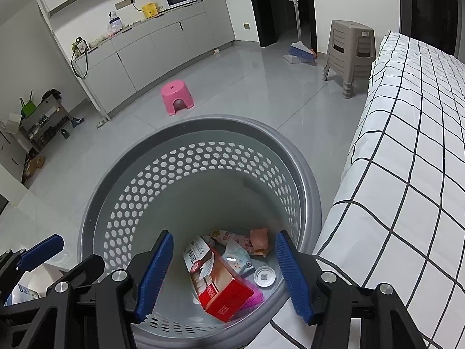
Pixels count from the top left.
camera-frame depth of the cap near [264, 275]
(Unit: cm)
Its depth is about 35.7 cm.
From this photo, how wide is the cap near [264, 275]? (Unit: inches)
1.6 in, roughly.
